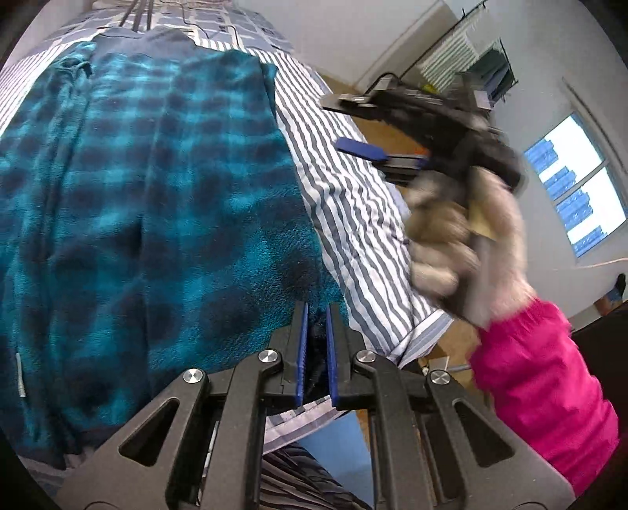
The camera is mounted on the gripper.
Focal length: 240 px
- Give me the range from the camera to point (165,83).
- 22.4 cm
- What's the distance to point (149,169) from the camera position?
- 17.5 cm
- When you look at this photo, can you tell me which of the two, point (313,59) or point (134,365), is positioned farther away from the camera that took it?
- point (313,59)
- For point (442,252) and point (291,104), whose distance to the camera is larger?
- point (291,104)
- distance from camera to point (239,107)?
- 26.9 cm
